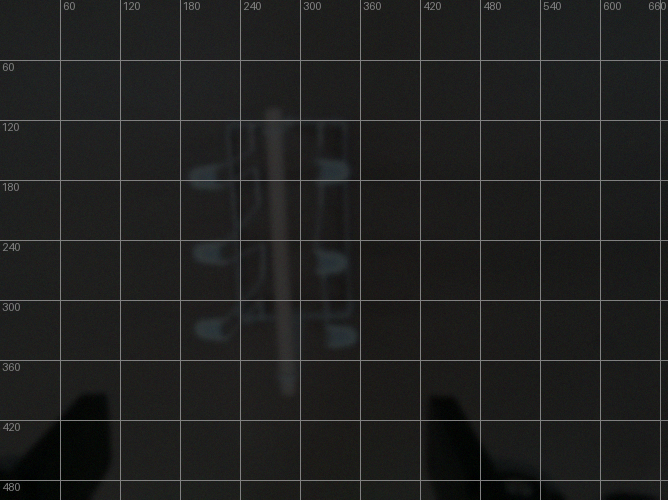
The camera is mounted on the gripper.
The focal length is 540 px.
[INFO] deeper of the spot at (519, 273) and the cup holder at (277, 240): The spot at (519, 273).
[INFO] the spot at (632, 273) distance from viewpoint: 649 mm.
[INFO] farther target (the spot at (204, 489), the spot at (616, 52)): The spot at (204, 489).
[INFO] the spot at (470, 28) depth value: 577 mm.
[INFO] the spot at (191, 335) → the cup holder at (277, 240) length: 272 mm.
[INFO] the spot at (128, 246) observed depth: 628 mm.
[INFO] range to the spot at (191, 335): 658 mm.
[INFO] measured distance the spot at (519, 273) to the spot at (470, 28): 283 mm.
